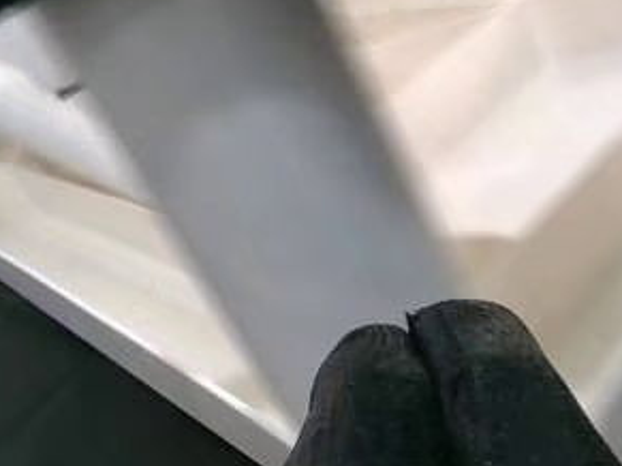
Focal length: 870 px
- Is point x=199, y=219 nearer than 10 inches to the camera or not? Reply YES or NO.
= YES
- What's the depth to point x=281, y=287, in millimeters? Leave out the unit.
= 136
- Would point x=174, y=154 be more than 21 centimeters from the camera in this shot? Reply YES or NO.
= NO
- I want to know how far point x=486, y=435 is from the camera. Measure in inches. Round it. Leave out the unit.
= 3
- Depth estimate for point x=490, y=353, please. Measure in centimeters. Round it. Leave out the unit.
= 8
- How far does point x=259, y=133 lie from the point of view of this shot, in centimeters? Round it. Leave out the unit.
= 13
